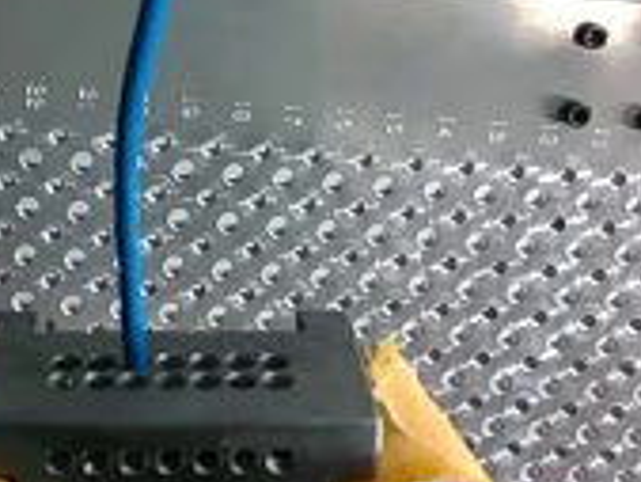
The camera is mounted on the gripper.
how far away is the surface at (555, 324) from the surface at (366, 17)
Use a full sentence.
In the real scene, the surface at (366, 17) and the surface at (555, 324) are separated by 0.151 metres, point to point.

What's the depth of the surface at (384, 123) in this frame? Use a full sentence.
From the viewpoint of this photo, the surface at (384, 123) is 0.450 metres away.

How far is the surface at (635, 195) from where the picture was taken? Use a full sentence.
The depth of the surface at (635, 195) is 0.475 metres.

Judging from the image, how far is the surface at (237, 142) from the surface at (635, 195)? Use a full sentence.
The vector from the surface at (237, 142) to the surface at (635, 195) has a length of 0.159 metres.

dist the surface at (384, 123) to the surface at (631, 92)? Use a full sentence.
distance from the surface at (384, 123) to the surface at (631, 92) is roughly 0.094 metres

